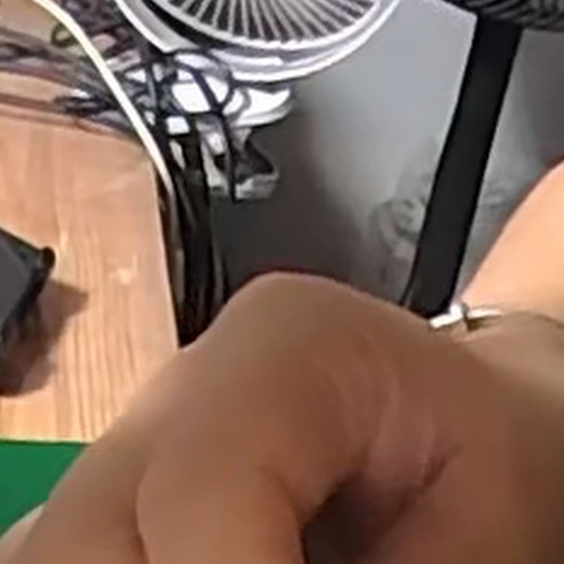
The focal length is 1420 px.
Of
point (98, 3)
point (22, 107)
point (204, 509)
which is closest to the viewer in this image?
point (204, 509)

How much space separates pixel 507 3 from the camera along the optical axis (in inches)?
43.50

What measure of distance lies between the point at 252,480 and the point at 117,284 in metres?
0.406

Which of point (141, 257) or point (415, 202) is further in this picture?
point (415, 202)

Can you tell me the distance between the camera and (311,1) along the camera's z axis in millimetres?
688

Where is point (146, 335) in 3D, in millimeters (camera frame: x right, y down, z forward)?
(-52, 20, 538)

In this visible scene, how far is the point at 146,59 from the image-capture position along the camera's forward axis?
0.705 metres

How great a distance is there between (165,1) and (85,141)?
0.104 meters

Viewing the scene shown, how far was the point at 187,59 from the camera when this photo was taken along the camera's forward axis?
0.701 meters

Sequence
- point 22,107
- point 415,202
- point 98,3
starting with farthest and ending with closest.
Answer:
point 415,202 > point 98,3 > point 22,107

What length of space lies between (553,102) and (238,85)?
856mm

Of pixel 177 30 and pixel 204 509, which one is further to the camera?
pixel 177 30

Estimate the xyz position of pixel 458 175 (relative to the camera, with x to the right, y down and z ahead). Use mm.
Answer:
(162, -98, 1328)

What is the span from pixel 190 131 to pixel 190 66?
0.143ft

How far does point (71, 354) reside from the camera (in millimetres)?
516

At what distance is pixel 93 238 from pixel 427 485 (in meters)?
0.412

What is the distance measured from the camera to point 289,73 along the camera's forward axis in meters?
0.702

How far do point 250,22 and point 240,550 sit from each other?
58.4 centimetres

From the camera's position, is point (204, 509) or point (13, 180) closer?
point (204, 509)

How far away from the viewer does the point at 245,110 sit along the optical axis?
696mm

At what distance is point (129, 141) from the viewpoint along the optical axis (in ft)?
2.168

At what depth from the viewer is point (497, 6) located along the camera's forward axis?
1106 mm

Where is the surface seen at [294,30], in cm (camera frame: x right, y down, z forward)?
(0.6, -12.6, 71.2)
